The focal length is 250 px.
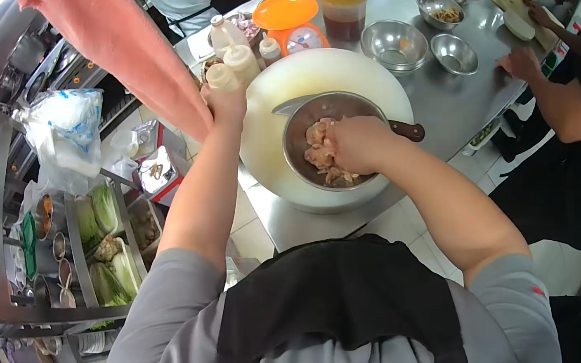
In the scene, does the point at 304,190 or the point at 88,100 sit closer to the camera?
the point at 304,190

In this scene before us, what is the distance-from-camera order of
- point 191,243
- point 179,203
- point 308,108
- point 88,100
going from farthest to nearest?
1. point 88,100
2. point 308,108
3. point 179,203
4. point 191,243

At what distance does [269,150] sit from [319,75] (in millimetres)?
194

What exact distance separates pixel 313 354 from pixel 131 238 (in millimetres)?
1030

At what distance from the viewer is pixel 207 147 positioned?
0.379 metres

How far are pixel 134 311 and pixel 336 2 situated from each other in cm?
73.4

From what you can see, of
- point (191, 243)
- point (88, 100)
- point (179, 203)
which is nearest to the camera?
point (191, 243)

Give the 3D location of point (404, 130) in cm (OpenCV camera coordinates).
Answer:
(20.6, -9.0, 41.9)

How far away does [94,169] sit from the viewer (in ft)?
2.482

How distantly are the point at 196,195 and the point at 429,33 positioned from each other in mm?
876

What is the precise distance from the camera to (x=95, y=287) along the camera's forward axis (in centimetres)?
71.7

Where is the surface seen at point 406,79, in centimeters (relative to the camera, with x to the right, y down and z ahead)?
(32.9, -27.7, 61.4)

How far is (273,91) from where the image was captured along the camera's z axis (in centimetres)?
51.3

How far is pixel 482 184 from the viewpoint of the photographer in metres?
1.171

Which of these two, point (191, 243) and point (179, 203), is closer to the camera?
point (191, 243)

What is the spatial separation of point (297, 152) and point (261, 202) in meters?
0.190

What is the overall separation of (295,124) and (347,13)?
386 mm

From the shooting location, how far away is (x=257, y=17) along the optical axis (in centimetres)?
53.8

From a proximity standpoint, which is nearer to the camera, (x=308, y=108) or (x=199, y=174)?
(x=199, y=174)

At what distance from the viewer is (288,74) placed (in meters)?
0.511

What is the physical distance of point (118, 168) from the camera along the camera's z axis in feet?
4.006

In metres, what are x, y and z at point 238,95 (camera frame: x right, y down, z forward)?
(-0.091, -0.151, 0.424)

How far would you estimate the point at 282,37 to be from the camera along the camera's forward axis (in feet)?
1.898
